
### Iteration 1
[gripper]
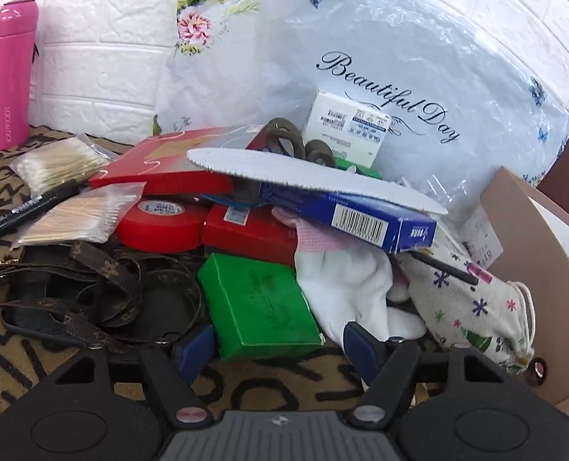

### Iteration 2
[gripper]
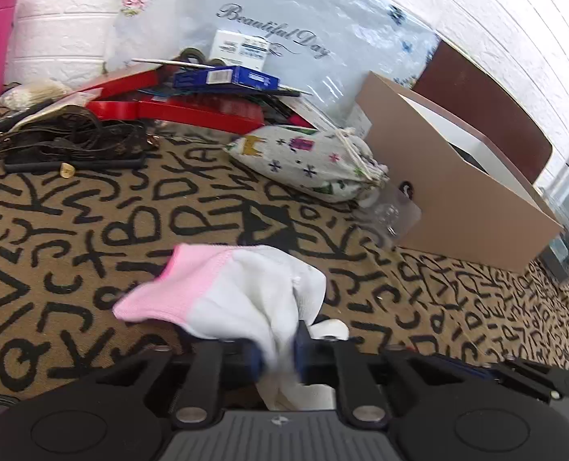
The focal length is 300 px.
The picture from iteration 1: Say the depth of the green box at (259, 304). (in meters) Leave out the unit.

0.171

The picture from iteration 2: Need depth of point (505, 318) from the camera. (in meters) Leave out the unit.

0.290

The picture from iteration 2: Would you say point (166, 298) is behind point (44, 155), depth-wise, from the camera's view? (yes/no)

no

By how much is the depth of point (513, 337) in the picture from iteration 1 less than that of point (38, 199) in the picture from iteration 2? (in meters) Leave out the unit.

0.030

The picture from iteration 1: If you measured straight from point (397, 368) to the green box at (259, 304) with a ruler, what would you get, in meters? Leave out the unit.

0.105

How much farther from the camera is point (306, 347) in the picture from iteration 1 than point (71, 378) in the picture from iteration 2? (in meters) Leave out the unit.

0.057

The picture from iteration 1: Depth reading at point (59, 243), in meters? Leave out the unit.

0.146

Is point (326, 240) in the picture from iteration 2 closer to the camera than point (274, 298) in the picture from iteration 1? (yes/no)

no

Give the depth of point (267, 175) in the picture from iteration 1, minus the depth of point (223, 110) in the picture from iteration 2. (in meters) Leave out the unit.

-0.149

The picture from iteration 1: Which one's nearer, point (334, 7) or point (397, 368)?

point (397, 368)

